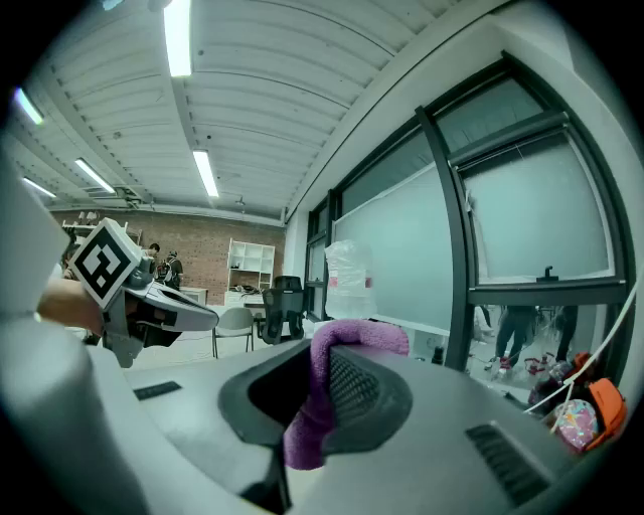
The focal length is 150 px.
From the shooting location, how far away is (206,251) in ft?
10.137

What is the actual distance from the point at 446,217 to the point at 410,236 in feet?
1.051

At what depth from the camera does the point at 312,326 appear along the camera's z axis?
91.67 inches

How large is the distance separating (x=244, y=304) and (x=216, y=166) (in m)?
2.537

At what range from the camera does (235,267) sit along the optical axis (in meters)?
3.208

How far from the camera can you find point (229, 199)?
9.982ft

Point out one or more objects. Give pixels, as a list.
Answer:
- purple cloth (319, 407)

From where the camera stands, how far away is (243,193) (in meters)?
2.913

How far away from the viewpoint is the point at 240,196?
3.012 metres

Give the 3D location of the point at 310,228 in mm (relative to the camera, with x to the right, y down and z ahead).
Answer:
(-243, -708, 3099)

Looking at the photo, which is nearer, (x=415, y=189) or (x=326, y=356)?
(x=326, y=356)

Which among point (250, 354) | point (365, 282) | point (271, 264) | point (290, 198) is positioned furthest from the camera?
point (271, 264)

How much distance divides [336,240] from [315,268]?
2.478 feet

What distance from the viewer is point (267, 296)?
1506 mm

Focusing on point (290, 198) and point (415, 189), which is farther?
point (290, 198)

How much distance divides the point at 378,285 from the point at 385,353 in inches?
55.27

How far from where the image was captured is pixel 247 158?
193.8cm

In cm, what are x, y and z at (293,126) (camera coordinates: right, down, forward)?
(-34.5, -164.1, 144.9)
